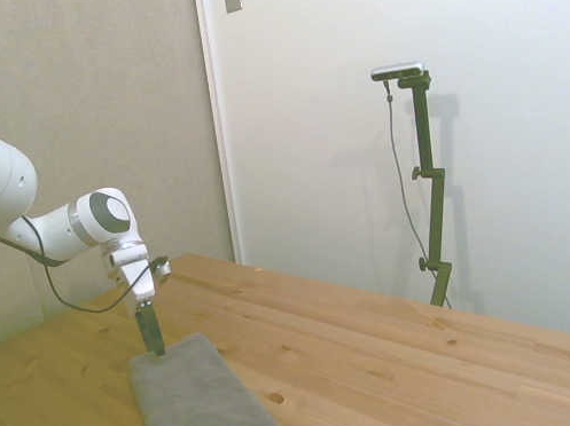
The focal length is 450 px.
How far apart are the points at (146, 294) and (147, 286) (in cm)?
1.4
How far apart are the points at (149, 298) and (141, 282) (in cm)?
4.4
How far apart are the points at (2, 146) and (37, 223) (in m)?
0.248
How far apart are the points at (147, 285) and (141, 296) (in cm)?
2.0
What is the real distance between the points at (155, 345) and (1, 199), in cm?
37.3
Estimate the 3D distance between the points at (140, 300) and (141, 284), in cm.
3.5
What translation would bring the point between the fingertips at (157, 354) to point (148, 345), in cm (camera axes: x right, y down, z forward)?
-2.7, -0.5, 4.0
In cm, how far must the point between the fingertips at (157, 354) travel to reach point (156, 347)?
5.0
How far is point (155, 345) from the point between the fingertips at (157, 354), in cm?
5.1
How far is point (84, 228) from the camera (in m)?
0.804
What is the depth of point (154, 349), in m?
0.814
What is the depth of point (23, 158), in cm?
63.5
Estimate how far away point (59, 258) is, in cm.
83.1
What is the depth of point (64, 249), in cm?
82.0
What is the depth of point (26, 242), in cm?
77.4
